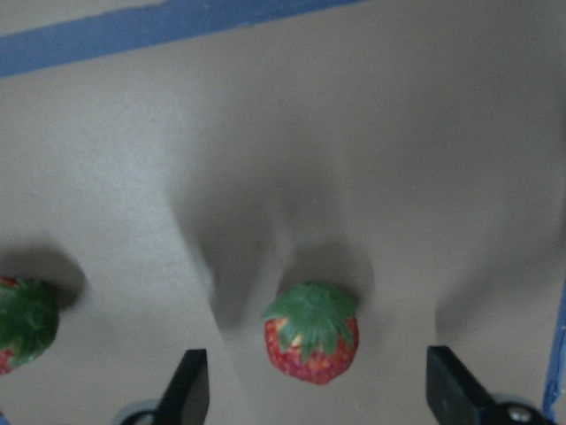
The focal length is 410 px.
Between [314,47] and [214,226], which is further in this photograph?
[214,226]

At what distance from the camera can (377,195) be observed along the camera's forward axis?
12.8cm

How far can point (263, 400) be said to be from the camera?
0.570ft

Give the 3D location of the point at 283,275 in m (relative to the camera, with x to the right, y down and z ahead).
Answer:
(0.000, 0.021, 0.143)

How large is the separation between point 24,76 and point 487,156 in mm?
133

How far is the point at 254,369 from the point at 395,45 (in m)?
0.128

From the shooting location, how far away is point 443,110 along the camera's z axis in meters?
0.115

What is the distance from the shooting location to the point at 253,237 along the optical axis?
0.136m

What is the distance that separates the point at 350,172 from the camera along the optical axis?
124 mm

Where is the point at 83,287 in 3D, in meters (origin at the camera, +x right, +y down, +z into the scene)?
(-0.071, 0.026, 0.146)

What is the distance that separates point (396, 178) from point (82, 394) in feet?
0.509

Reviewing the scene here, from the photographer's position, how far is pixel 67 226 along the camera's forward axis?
5.27 inches

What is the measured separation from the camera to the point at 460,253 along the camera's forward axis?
13.8 centimetres

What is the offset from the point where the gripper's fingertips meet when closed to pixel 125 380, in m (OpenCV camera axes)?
(-0.078, 0.010, 0.008)

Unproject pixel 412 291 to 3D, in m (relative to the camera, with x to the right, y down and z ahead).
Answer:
(0.045, 0.027, 0.146)

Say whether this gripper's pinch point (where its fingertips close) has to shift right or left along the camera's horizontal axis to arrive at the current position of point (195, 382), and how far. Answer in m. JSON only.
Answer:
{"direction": "left", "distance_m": 0.040}

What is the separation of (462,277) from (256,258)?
72 millimetres

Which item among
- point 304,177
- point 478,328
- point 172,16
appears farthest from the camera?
point 478,328

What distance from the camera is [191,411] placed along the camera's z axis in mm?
124

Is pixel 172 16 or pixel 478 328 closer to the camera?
pixel 172 16

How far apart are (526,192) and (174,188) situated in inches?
4.28

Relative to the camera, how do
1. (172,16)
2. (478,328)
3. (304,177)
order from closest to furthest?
(172,16) → (304,177) → (478,328)

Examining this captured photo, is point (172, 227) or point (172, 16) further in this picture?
point (172, 227)

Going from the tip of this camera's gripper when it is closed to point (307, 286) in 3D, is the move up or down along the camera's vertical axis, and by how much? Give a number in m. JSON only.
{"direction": "up", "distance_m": 0.034}

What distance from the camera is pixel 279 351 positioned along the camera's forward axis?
0.412ft

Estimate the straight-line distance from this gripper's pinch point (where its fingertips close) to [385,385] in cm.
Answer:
3.3
